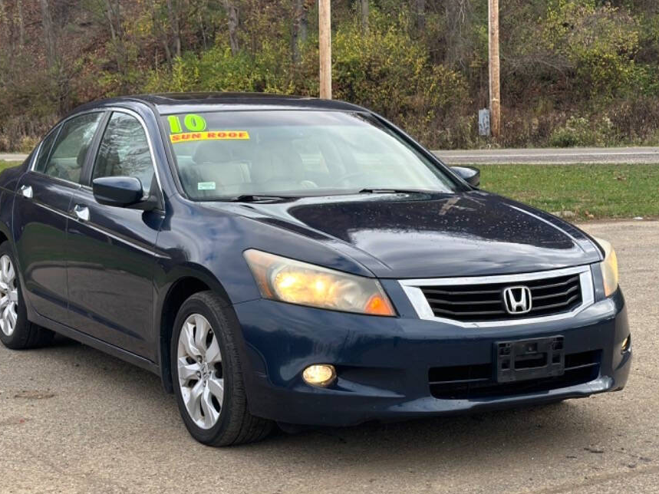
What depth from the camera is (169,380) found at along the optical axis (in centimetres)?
593

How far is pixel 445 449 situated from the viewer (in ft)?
18.1

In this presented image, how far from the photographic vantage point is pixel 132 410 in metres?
6.37

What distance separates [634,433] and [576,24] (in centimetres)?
4331

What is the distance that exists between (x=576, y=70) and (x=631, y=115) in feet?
20.7

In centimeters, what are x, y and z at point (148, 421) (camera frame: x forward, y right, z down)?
(614, -90, 87)

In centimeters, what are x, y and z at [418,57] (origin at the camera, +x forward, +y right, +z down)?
(4454, 318, -679)

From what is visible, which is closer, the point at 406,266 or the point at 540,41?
the point at 406,266

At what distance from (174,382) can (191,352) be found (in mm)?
265

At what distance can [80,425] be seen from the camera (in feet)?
20.0

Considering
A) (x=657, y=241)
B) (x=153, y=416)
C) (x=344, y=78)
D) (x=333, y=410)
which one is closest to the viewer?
(x=333, y=410)

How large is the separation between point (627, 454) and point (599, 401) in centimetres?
100

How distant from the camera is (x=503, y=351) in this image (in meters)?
5.09

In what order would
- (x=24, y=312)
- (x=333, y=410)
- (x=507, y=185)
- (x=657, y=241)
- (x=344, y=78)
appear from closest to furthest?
1. (x=333, y=410)
2. (x=24, y=312)
3. (x=657, y=241)
4. (x=507, y=185)
5. (x=344, y=78)

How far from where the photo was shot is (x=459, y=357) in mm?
5050

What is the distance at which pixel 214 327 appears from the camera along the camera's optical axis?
5443mm

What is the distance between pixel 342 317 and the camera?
5085 mm

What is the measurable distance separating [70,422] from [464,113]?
39.7 meters

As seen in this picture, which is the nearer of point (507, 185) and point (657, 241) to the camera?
point (657, 241)

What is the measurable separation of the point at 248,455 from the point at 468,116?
1551 inches

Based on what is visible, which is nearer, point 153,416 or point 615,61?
point 153,416

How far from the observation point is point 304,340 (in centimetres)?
511

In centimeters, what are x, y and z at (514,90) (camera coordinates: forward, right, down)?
(4762, 707, -597)
